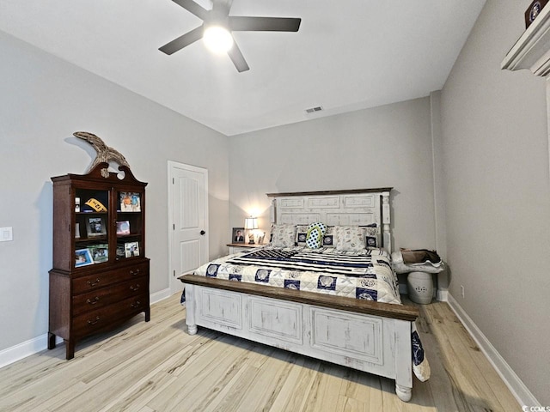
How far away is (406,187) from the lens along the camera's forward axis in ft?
11.8

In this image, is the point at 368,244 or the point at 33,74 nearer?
the point at 33,74

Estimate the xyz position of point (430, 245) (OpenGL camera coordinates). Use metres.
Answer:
(2.25, -0.58, -3.47)

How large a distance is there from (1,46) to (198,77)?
1698 mm

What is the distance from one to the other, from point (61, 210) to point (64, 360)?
135 centimetres

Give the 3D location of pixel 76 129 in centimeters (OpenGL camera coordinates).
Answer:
(-217, 84, -263)

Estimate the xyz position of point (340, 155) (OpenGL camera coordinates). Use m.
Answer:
(1.11, 0.85, -4.05)

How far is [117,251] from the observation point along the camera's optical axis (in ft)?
8.72

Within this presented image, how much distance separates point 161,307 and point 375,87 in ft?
13.5

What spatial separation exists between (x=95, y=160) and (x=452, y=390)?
386cm

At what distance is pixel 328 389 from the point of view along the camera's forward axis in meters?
1.71

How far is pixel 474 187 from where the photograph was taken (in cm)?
225

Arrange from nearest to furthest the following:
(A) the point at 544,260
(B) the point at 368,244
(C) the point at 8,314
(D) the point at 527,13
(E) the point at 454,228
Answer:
(D) the point at 527,13 < (A) the point at 544,260 < (C) the point at 8,314 < (E) the point at 454,228 < (B) the point at 368,244

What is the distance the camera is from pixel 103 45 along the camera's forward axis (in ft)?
7.63

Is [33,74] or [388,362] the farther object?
[33,74]

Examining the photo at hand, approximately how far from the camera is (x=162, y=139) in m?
3.61

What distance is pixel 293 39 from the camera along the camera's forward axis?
2.26 m

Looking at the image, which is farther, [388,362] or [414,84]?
[414,84]

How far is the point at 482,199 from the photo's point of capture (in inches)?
82.5

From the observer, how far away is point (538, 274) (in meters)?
1.40

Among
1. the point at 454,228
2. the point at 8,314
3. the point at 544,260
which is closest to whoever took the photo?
the point at 544,260

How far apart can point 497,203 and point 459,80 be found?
1526 mm

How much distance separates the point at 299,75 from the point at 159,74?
1.65 metres
